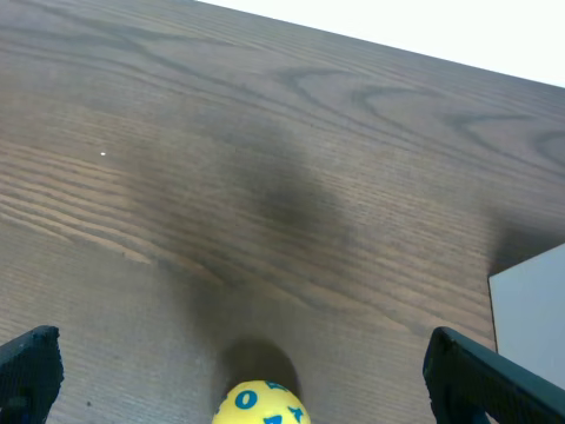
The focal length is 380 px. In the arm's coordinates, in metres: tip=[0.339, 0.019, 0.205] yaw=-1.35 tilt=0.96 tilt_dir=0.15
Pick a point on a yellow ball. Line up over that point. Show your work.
Yellow ball: pixel (260, 402)
Going straight down, the gripper lands at: (210, 395)
Offset right in the image ≈ 0.029 m
Offset up in the image ≈ -0.006 m
Image right, in the arm's axes = (cos(yaw), sin(yaw)) = (cos(-1.35), sin(-1.35)) = (0.219, -0.976)
Image up, in the arm's axes = (-sin(yaw), cos(yaw)) = (0.976, 0.219)
Move = offset right · image right + offset up · image up = 0.029 · (0.219, -0.976) + (-0.006) · (0.976, 0.219) = (0.000, -0.030) m
Target = tip + move = (0.339, 0.019) + (0.000, -0.030) = (0.339, -0.011) m
Distance to move = √(0.000² + (-0.030)²) = 0.030 m
Lined up before moving (within 0.02 m)? 0.030 ≥ 0.02, so no
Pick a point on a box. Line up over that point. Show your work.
Box: pixel (550, 298)
Going straight down, the gripper lands at: (210, 395)
Offset right in the image ≈ 0.244 m
Offset up in the image ≈ 0.063 m
Image right, in the arm's axes = (cos(yaw), sin(yaw)) = (cos(-1.35), sin(-1.35)) = (0.219, -0.976)
Image up, in the arm's axes = (-sin(yaw), cos(yaw)) = (0.976, 0.219)
Move = offset right · image right + offset up · image up = 0.244 · (0.219, -0.976) + 0.063 · (0.976, 0.219) = (0.115, -0.224) m
Target = tip + move = (0.339, 0.019) + (0.115, -0.224) = (0.454, -0.205) m
Distance to move = √(0.115² + (-0.224)²) = 0.252 m
Lined up before moving (within 0.02 m)? 0.252 ≥ 0.02, so no
